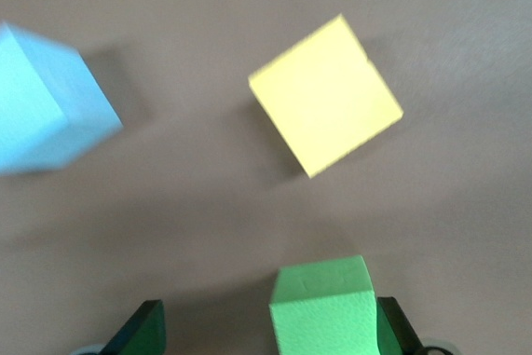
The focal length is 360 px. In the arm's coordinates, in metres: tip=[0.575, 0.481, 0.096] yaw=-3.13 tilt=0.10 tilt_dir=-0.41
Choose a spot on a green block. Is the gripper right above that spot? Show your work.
Green block: at (322, 307)
Where the gripper would land: (290, 246)
Error right in the image ≈ 0.024 m
Error up in the image ≈ -0.017 m
Image right, in the arm's axes = (cos(yaw), sin(yaw)) = (cos(-3.13), sin(-3.13)) = (-1.000, -0.012)
Image up, in the arm's axes = (-sin(yaw), cos(yaw)) = (0.012, -1.000)
Move = error right * image right + error up * image up = 0.024 * (-1.000, -0.012) + (-0.017) * (0.012, -1.000) = (-0.024, 0.017) m
New position = tip + move = (0.575, 0.481) + (-0.024, 0.017) = (0.551, 0.498) m
Distance to move = sqrt((-0.024)^2 + 0.017^2) = 0.029 m
Lined up (within 0.02 m)? 0.029 >= 0.02, so no
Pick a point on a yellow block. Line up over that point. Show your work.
Yellow block: at (324, 95)
Where the gripper would land: (290, 246)
Error right in the image ≈ 0.025 m
Error up in the image ≈ 0.099 m
Image right, in the arm's axes = (cos(yaw), sin(yaw)) = (cos(-3.13), sin(-3.13)) = (-1.000, -0.012)
Image up, in the arm's axes = (-sin(yaw), cos(yaw)) = (0.012, -1.000)
Move = error right * image right + error up * image up = 0.025 * (-1.000, -0.012) + 0.099 * (0.012, -1.000) = (-0.024, -0.099) m
New position = tip + move = (0.575, 0.481) + (-0.024, -0.099) = (0.551, 0.382) m
Distance to move = sqrt((-0.024)^2 + (-0.099)^2) = 0.102 m
Lined up before the move (within 0.02 m)? 0.102 >= 0.02, so no
